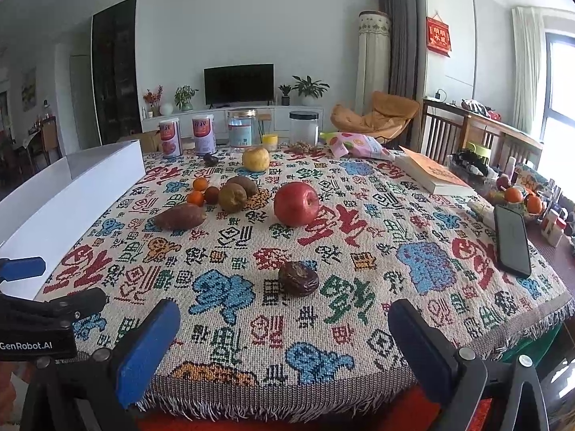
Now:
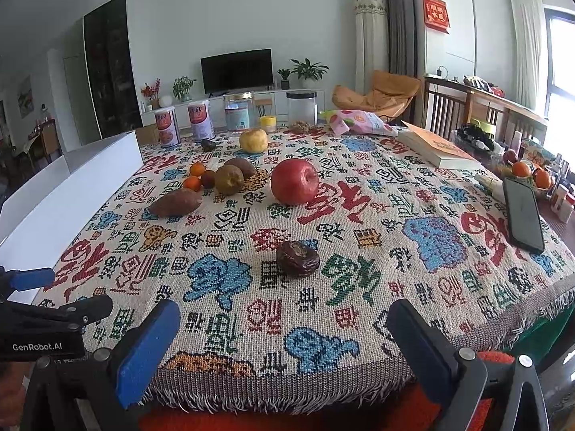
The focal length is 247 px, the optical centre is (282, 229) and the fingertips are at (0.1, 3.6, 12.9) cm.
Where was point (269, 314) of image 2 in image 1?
[271, 329]
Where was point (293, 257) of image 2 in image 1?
[295, 277]
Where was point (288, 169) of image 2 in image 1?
[292, 192]
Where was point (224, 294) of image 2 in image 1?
[228, 308]
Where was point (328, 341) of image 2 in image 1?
[326, 356]
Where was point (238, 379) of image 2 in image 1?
[242, 388]
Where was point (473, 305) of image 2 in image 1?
[460, 325]
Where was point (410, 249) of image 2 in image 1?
[402, 272]
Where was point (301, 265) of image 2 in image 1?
[302, 285]
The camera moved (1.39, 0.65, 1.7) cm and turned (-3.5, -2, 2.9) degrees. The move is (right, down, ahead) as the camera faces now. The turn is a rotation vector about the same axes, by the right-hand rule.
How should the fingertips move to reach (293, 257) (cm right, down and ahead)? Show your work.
Match in image 1: (295, 277)
Lens distortion: small
With the camera's turn undone = (295, 277) rotated by (3.5, 2, -2.9) degrees = (306, 261)
Disparity in x = 306 − 293 = 13 px
Pixels from centre = 306 − 282 = 24 px
Depth = (focal length × move right − pixels from centre × move ahead) ÷ disparity = (247 × 1.39 − 24 × 1.7) ÷ 13 = (343.33 − 40.8) ÷ 13 = 302.53 ÷ 13 = 23.3 cm
Right of the camera = (x − centre x) × depth ÷ focal length = (293 − 282) × 23.3 ÷ 247 = 1.0 cm
Down from the camera = (y − centre y) × depth ÷ focal length = (257 − 229) × 23.3 ÷ 247 = 2.6 cm
From the fingertips = (right, down, depth) − fingertips = (1.0, 2.6, 23.3) − (0.1, 3.6, 12.9) = (0.9, -1.0, 10.4) cm
Is that point where the fingertips would close? no
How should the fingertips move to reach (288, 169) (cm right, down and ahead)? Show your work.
Match in image 1: (292, 192)
Lens distortion: too large to triangulate
Estimated depth ≈ 32.0 cm
Right of the camera ≈ 0.9 cm
Down from the camera ≈ -7.9 cm
From the fingertips = (right, down, depth) − fingertips = (0.9, -7.9, 32.0) − (0.1, 3.6, 12.9) = (0.8, -11.5, 19.1) cm
Is that point where the fingertips would close? no
